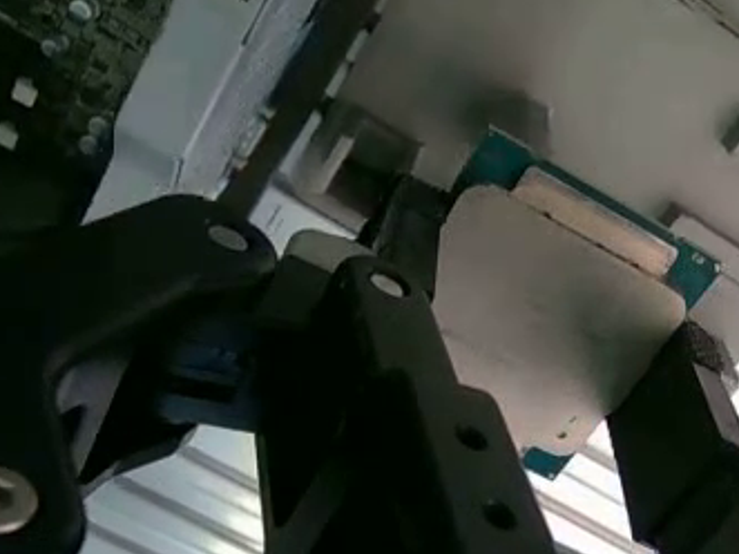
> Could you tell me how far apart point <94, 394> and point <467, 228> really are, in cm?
Looks like 6.7 centimetres.
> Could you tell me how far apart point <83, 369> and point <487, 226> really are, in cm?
Looks like 7.1 centimetres.
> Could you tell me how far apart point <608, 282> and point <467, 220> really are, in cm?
Looks like 2.5 centimetres.
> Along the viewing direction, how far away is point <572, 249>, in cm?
13.9 centimetres from the camera.
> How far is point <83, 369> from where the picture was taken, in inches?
Around 3.4 inches.
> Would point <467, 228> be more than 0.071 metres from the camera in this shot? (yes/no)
Yes.
